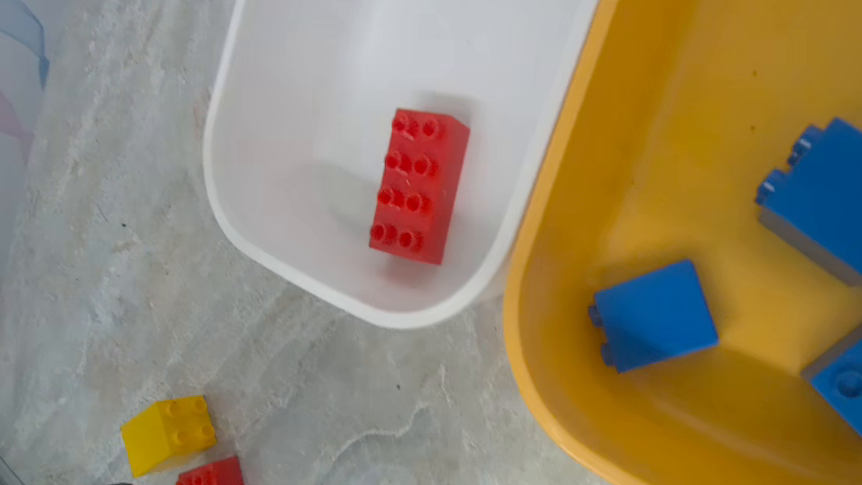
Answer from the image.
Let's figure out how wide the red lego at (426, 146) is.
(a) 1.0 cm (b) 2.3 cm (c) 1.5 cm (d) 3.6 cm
(d) 3.6 cm
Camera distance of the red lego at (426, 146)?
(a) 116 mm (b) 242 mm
(b) 242 mm
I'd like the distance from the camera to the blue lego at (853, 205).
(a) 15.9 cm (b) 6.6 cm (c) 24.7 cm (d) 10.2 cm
(a) 15.9 cm
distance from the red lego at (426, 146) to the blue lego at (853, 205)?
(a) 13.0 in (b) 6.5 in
(b) 6.5 in
